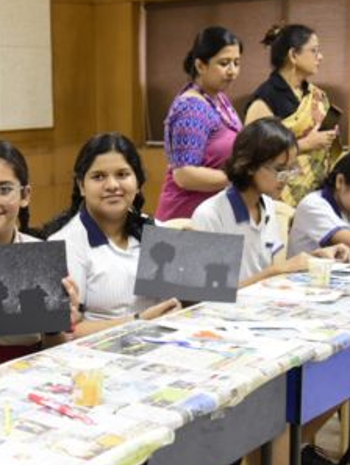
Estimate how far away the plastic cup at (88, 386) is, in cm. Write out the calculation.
Edge pixels: (88, 369), (88, 407)
Real size ~ 7.4 cm
Size in pixels = 407 - 369 = 38 px
Focal length ~ 920 px
Depth = focal length * real size / size in pixels = 920 * 7.4 / 38 = 179.2 cm
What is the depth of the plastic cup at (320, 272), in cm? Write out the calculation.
Edge pixels: (321, 258), (321, 287)
Real size ~ 8.9 cm
Size in pixels = 287 - 258 = 29 px
Depth = focal length * real size / size in pixels = 920 * 8.9 / 29 = 282.3 cm
